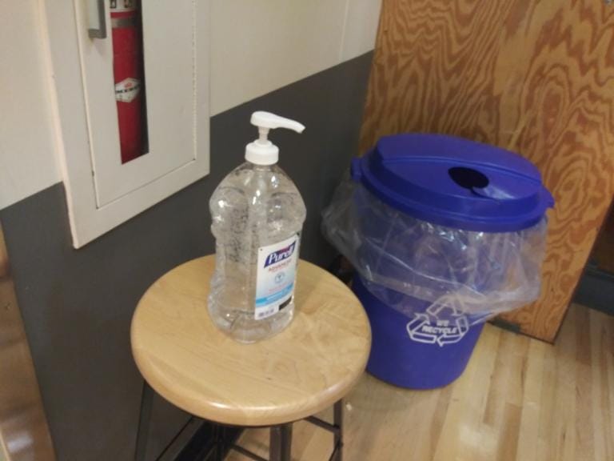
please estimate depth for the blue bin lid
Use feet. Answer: 4.9 feet
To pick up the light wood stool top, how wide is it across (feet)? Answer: 1.0 feet
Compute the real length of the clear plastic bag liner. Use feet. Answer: 1.4 feet
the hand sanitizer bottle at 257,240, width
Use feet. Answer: 0.4 feet
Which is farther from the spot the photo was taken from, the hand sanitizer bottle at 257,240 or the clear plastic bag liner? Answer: the clear plastic bag liner
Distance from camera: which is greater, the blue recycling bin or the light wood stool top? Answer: the blue recycling bin
